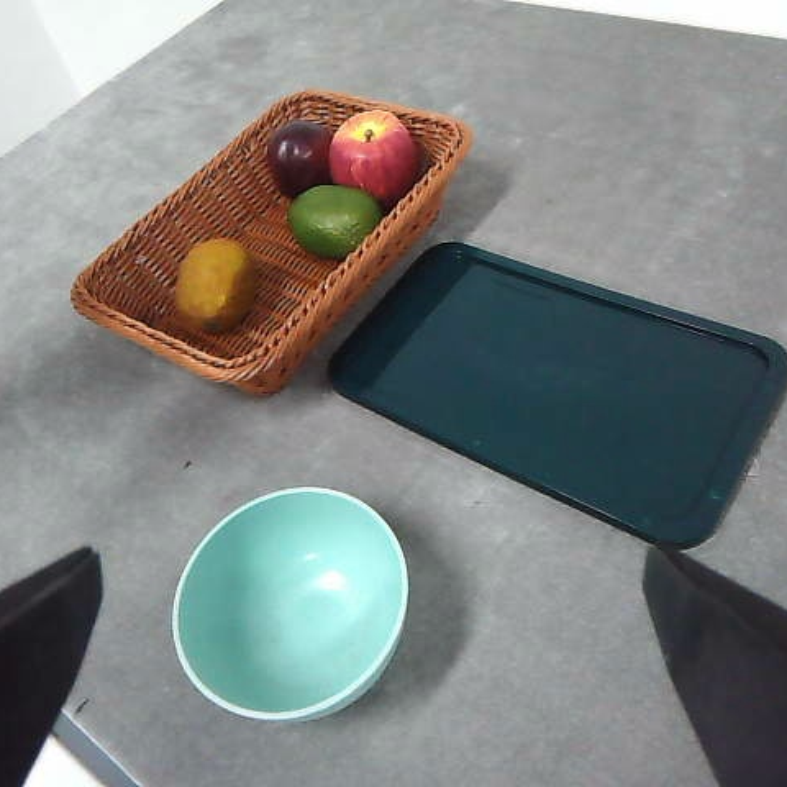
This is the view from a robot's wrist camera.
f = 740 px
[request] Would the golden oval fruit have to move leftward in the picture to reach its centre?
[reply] No.
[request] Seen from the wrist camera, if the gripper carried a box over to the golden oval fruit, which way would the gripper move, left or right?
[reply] Left.
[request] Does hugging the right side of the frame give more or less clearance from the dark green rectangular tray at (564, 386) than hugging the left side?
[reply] Less.
